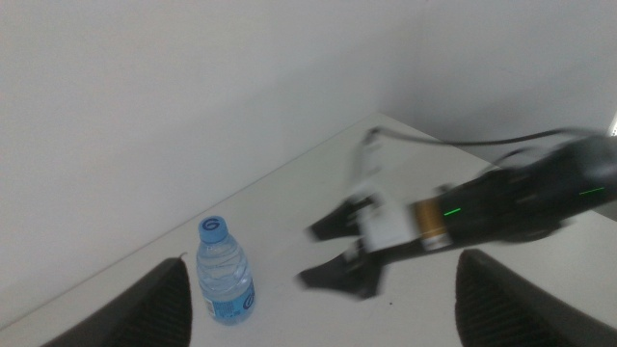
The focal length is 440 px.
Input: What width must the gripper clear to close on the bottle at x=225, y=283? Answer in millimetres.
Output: 59
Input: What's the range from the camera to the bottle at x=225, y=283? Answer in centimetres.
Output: 50.4
